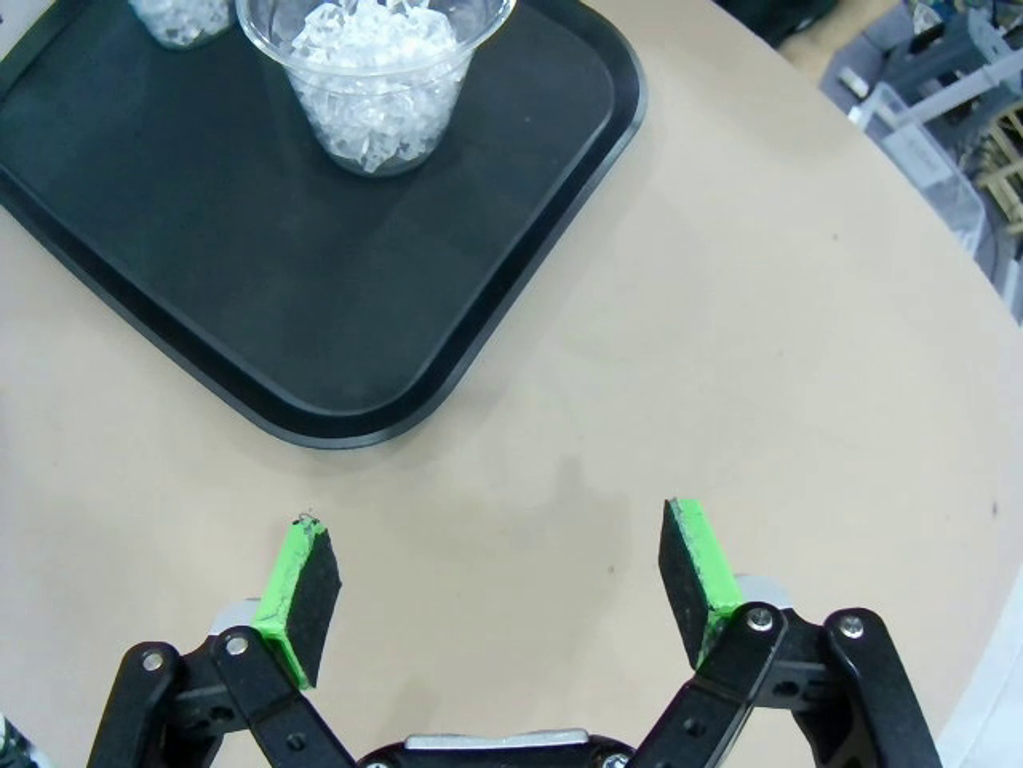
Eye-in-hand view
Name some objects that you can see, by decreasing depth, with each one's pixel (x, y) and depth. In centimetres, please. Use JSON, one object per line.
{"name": "black tray", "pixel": [192, 192], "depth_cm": 22.8}
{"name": "clear plastic cup", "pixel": [381, 104], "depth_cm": 18.2}

